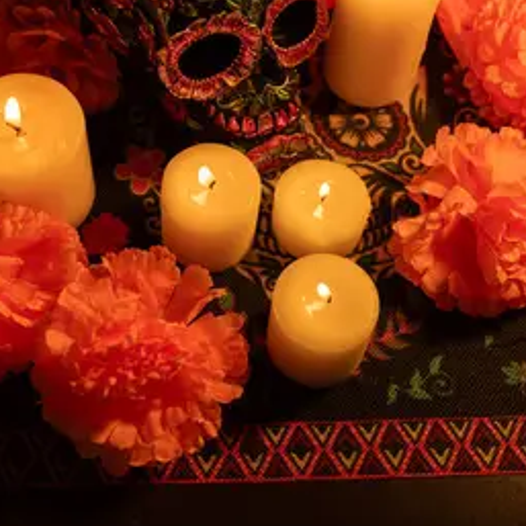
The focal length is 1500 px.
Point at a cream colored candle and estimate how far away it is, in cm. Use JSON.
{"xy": [383, 11], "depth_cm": 76.3}
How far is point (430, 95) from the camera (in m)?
0.836
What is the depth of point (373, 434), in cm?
73.7
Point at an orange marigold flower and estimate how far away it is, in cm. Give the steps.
Pixel: (140, 361)
Edges: (103, 465), (174, 256)
Apparent size = √((174 − 103)² + (465 − 256)²) = 221 px
Physical size ≈ 10.0 cm
Distance = focal length × physical size ÷ apparent size = 1500 × 10.0 ÷ 221 = 67.9 cm
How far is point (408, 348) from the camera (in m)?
0.758
